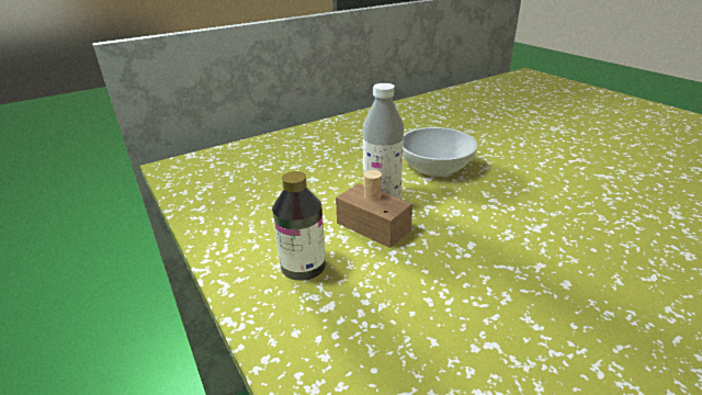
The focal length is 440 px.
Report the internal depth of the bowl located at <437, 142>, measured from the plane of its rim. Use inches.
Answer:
around 2.0 inches
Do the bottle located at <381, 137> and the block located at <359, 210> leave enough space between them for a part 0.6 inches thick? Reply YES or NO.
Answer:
NO
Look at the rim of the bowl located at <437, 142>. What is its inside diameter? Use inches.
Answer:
around 5.3 inches
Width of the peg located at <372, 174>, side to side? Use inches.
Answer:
around 1.0 inches
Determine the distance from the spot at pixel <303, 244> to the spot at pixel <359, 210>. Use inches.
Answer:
around 4.9 inches
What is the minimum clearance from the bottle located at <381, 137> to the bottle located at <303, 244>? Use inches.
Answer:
around 5.4 inches
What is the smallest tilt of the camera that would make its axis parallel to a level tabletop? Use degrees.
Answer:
around 32 deg
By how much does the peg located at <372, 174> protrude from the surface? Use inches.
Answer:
around 1.5 inches
